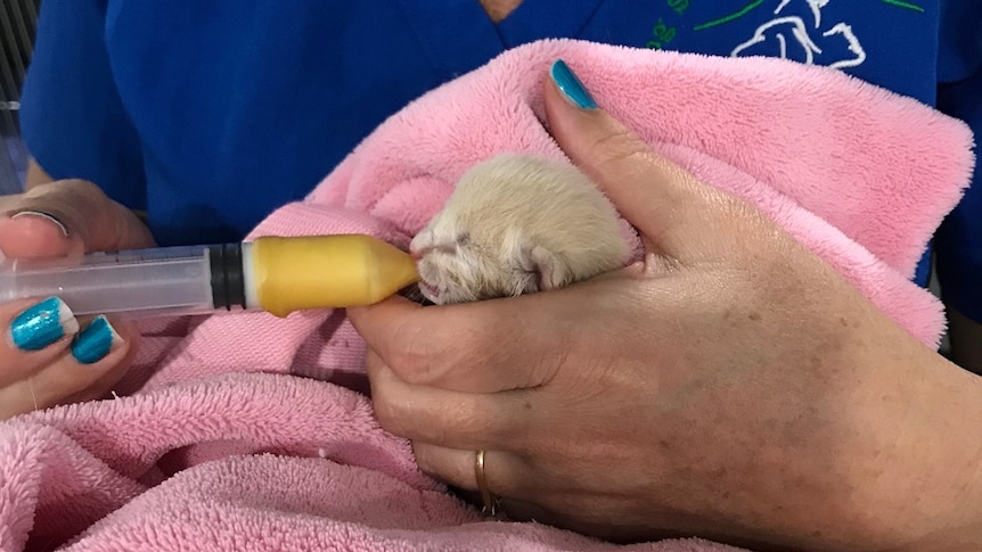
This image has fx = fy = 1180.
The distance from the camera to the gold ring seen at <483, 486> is 31.4 cm.
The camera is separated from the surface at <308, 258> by 28.6 cm.
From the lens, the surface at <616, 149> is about 31.1 cm away.
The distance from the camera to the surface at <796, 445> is 29.4 cm.
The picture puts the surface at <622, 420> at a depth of 29.6 cm.
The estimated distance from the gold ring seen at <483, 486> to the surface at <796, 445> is 8.2 cm.
